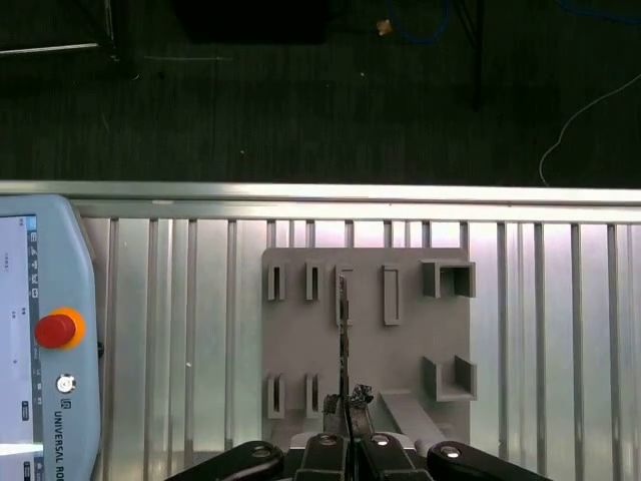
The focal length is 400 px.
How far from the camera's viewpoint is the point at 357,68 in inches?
49.37

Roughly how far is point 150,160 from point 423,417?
114.9 centimetres

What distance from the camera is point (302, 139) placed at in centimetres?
123.1

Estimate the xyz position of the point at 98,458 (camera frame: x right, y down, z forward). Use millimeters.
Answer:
(-219, 211, 390)

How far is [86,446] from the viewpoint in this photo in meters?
0.35

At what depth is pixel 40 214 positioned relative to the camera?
0.36 meters

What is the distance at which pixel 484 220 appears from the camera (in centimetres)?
41.2

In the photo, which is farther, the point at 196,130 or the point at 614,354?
the point at 196,130

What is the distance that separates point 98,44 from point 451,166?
110.3cm

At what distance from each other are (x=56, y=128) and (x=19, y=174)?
179 mm

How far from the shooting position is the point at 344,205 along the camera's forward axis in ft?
1.34

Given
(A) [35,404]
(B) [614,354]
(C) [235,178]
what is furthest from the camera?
(C) [235,178]

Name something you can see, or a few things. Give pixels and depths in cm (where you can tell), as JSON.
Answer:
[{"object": "pale cable", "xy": [588, 106]}, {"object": "grey tray", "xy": [412, 351], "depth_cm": 39.6}, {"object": "dark floor", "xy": [299, 100], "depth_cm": 123.8}, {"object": "ribbed metal table", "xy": [562, 332], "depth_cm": 41.0}, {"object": "teach pendant", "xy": [45, 342], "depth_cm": 33.5}]

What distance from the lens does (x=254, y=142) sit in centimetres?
122.4

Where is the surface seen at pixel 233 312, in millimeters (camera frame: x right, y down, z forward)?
(-85, 66, 398)

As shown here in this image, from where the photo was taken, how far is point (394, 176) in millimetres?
1237

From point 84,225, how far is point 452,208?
0.37 m

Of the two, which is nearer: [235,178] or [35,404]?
[35,404]
